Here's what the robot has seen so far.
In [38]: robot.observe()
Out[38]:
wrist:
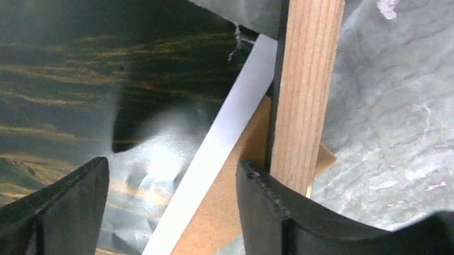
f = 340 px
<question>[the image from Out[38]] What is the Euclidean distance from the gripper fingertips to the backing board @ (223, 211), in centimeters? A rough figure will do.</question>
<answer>Around 4 centimeters</answer>
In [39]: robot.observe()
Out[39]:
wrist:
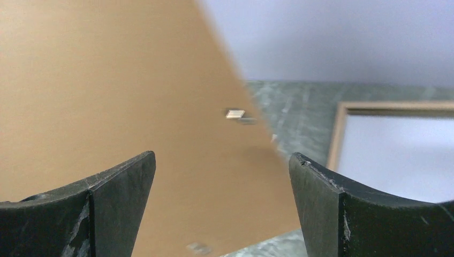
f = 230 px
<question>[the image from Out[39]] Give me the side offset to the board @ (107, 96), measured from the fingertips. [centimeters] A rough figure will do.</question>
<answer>11 centimeters to the left</answer>
